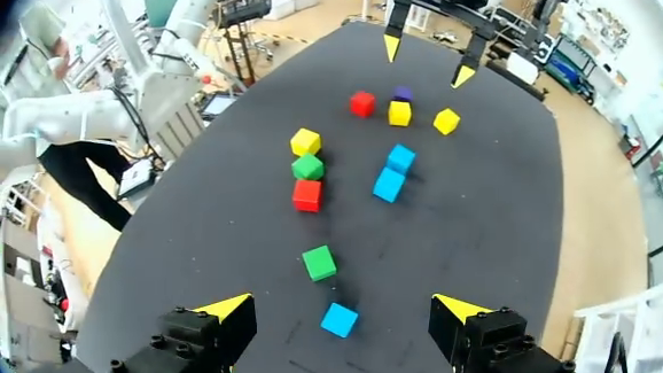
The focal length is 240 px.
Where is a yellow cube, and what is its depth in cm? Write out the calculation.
Location: (306, 141)
Endpoints: (290, 141), (320, 141)
Size in the image = 320 - 290 = 30 px
Real size: about 4.3 cm
Distance = focal length * real size / size in the image = 240 * 4.3 / 30 = 34.4 cm
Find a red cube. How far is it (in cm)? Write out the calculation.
Location: (306, 192)
Endpoints: (292, 194), (320, 196)
Size in the image = sqrt((320 - 292)^2 + (196 - 194)^2) = 28 px
Real size: about 3.5 cm
Distance = focal length * real size / size in the image = 240 * 3.5 / 28 = 30.0 cm
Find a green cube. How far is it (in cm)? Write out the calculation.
Location: (319, 262)
Endpoints: (313, 249), (325, 277)
Size in the image = sqrt((325 - 313)^2 + (277 - 249)^2) = 30 px
Real size: about 3.5 cm
Distance = focal length * real size / size in the image = 240 * 3.5 / 30 = 28.0 cm
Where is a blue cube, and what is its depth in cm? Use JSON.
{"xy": [340, 318], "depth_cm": 24.0}
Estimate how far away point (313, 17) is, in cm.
212.9
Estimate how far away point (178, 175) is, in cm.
33.3
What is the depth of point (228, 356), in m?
0.072
